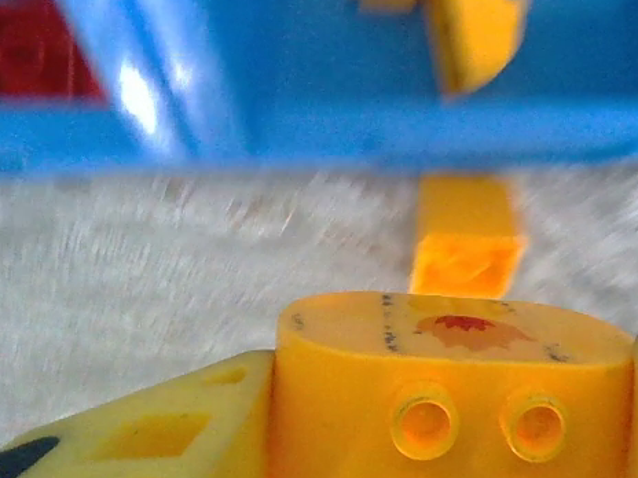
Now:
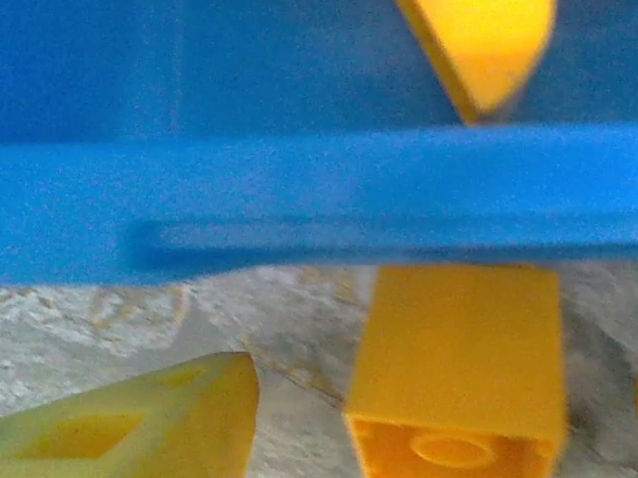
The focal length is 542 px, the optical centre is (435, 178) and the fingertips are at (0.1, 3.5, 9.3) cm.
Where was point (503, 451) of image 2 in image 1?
[492, 260]
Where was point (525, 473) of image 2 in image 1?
[499, 275]
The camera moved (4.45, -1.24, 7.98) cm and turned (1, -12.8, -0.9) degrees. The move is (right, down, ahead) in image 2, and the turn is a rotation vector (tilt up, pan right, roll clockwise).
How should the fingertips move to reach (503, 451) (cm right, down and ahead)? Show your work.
In image 1: (492, 260)
Lens distortion: small
Corrected for the turn = (492, 260) rotated by (-1, 12.8, 0.9) degrees = (618, 276)
Disparity in y = 276 − 451 = -175 px
Pixels from centre = 276 − 178 = 98 px
Depth = (focal length × move down − pixels from centre × move ahead) ÷ disparity = (542 × (-1.24) − 98 × 7.98) ÷ (-175) = (-672.08 − 782.04) ÷ (-175) = -1454.12 ÷ (-175) = 8.3 cm
Right of the camera = (x − centre x) × depth ÷ focal length = (503 − 435) × 8.3 ÷ 542 = 1.0 cm
Down from the camera = (y − centre y) × depth ÷ focal length = (451 − 178) × 8.3 ÷ 542 = 4.2 cm
Offset = (right, down, depth) − fingertips = (1.0, 4.2, 8.3) − (0.1, 3.5, 9.3) = (0.9, 0.7, -1.0) cm
Between the fingers? yes
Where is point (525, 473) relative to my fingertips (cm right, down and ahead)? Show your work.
In image 1: (499, 275)
Lens distortion: small
Corrected for the turn = (499, 275) rotated by (-1, 12.8, 0.9) degrees = (626, 292)
Disparity in y = 292 − 473 = -181 px
Pixels from centre = 292 − 178 = 114 px
Depth = (focal length × move down − pixels from centre × move ahead) ÷ disparity = (542 × (-1.24) − 114 × 7.98) ÷ (-181) = (-672.08 − 909.72) ÷ (-181) = -1581.8 ÷ (-181) = 8.7 cm
Right of the camera = (x − centre x) × depth ÷ focal length = (525 − 435) × 8.7 ÷ 542 = 1.4 cm
Down from the camera = (y − centre y) × depth ÷ focal length = (473 − 178) × 8.7 ÷ 542 = 4.7 cm
Offset = (right, down, depth) − fingertips = (1.4, 4.7, 8.7) − (0.1, 3.5, 9.3) = (1.3, 1.2, -0.6) cm
Between the fingers? yes
